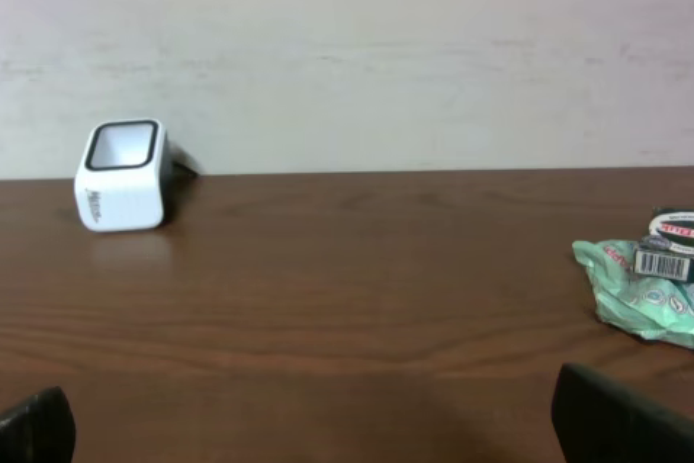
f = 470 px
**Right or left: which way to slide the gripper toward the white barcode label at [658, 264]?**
Right

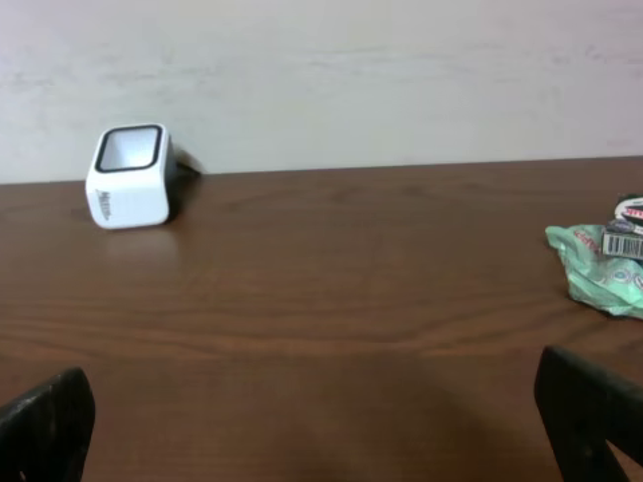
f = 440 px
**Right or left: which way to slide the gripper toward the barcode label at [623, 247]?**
Right

